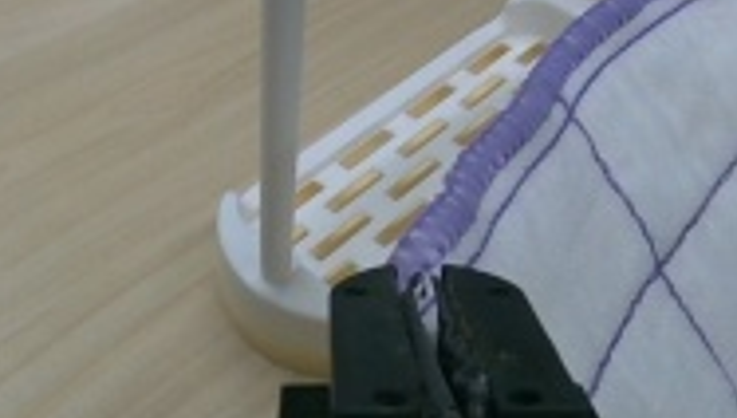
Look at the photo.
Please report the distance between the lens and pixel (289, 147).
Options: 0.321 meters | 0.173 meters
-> 0.173 meters
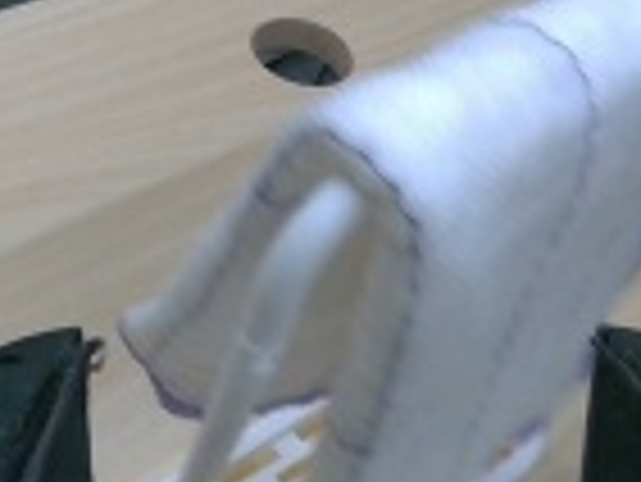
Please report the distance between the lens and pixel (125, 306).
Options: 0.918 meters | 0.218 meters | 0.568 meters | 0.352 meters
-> 0.352 meters
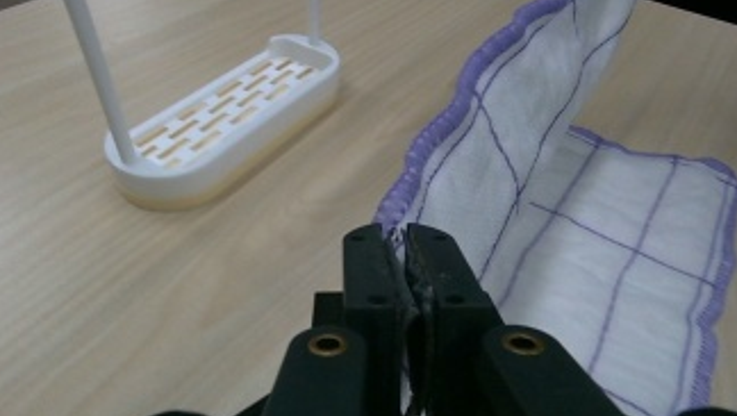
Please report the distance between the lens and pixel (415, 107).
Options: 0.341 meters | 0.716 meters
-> 0.341 meters
